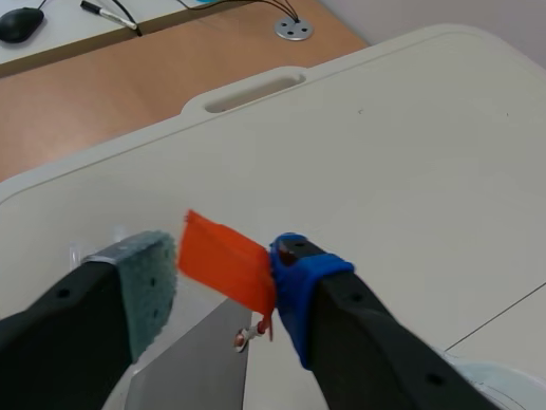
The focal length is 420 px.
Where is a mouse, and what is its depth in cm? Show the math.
Position in the image: (19, 23)
Endpoints: (8, 12), (30, 35)
Apparent size = sqrt((30 - 8)^2 + (35 - 12)^2) = 32 px
Actual size: about 5.5 cm
Depth = focal length * actual size / apparent size = 420 * 5.5 / 32 = 72.2 cm
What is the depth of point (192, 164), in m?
0.328
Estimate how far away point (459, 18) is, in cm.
60.3
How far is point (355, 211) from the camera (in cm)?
31.1
